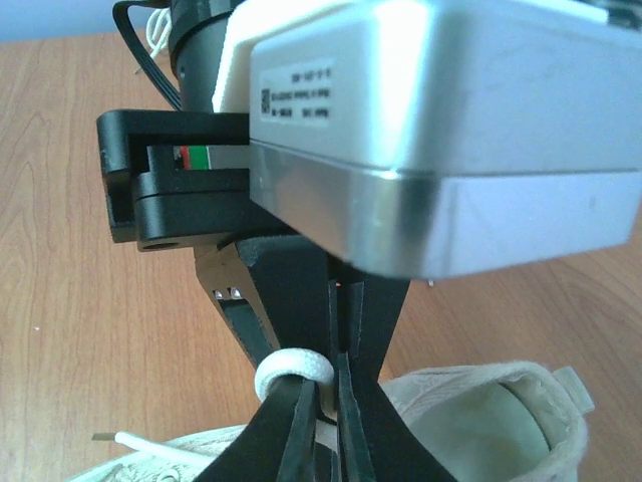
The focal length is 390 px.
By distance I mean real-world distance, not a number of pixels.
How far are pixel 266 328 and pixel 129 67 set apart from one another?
490 mm

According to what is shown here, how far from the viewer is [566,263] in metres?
0.283

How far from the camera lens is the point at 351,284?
10.4 centimetres

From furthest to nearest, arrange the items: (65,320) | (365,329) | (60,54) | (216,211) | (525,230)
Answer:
(60,54) > (65,320) > (365,329) > (216,211) > (525,230)

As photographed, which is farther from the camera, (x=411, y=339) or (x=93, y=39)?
(x=93, y=39)

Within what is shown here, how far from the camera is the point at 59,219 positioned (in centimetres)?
30.7

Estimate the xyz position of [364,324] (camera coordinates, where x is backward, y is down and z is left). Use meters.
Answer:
(-0.105, 0.023, -0.011)

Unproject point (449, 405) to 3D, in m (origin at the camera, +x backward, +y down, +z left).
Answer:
(-0.155, 0.065, -0.051)

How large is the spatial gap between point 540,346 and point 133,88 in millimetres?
462

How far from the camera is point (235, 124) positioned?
0.086 m

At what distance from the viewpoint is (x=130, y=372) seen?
228mm

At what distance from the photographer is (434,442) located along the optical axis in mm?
156

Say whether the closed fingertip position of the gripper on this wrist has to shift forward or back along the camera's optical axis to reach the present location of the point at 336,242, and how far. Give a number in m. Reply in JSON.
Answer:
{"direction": "back", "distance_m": 0.053}

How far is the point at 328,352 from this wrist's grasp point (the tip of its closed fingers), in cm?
0.6

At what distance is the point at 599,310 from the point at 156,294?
0.295 m

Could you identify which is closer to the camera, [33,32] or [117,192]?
[117,192]

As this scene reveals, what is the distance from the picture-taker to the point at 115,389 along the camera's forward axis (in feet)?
0.728

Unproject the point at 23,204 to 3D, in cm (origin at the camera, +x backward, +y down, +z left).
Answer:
(-31.7, -2.9, 24.3)

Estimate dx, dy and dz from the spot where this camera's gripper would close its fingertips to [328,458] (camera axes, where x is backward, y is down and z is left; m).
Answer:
(-0.012, 0.026, -0.001)

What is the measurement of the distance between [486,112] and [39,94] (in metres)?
0.531

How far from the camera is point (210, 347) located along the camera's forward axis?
239 millimetres

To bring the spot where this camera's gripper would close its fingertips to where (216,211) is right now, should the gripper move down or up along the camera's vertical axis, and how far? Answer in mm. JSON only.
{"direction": "up", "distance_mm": 40}

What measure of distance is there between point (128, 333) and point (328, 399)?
199 millimetres

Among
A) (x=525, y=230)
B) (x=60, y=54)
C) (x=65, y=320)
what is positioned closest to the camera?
(x=525, y=230)

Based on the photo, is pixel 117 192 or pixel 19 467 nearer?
pixel 117 192

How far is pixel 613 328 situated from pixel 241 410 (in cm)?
23.6

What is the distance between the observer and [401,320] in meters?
0.252
